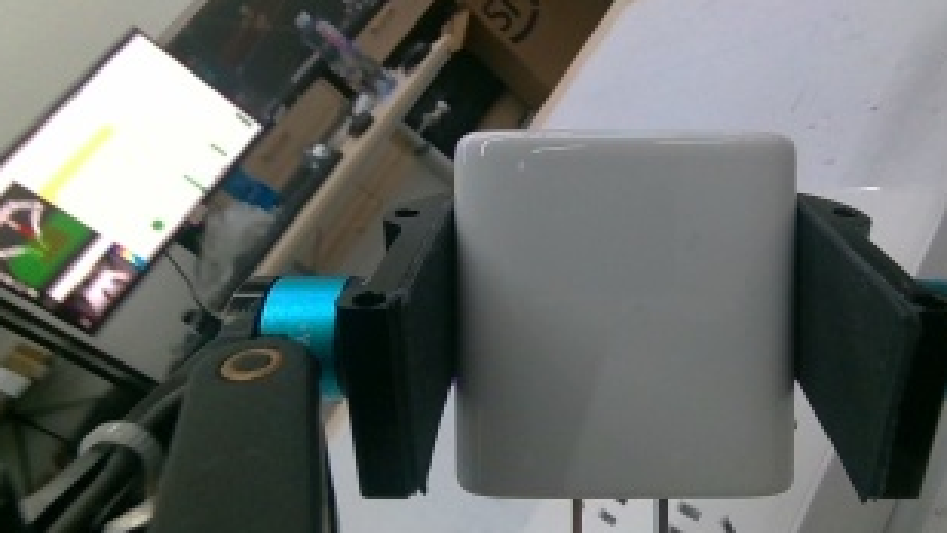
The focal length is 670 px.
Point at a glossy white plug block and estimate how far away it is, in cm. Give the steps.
Position in the image: (626, 231)
Opposite edges: (623, 136), (623, 497)
Span in pixels = 497 - 136 = 361 px
True span ≈ 4.4 cm
Distance = focal length × true span / span in pixels = 670 × 4.4 / 361 = 8.2 cm
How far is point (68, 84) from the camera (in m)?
2.209
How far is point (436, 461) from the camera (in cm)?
32.9
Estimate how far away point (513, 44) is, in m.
2.539
